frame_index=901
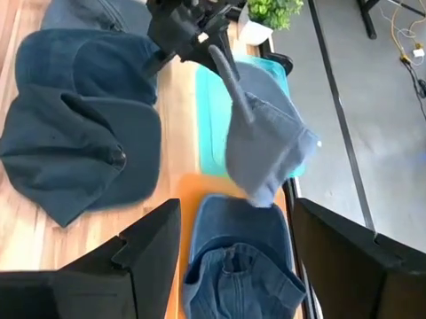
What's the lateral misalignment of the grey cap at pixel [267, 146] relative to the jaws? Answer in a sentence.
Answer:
Laterally, the grey cap at pixel [267, 146] lies away from the gripper tips by 4.8 centimetres right.
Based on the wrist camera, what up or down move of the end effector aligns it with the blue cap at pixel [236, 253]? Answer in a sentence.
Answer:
In the end effector frame, the vertical misalignment between the approach axis and the blue cap at pixel [236, 253] is 22.4 centimetres down.
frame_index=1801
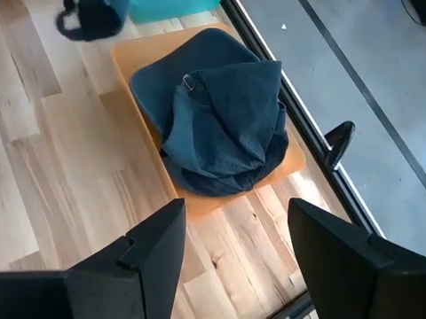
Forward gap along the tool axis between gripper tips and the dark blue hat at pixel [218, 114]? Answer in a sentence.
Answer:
Along the tool axis, the dark blue hat at pixel [218, 114] sits beyond the tool tip by 30.0 centimetres.
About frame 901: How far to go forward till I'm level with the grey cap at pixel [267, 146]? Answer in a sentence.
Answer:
The fingertips would draw even with the grey cap at pixel [267, 146] after a forward move of 21.4 centimetres.
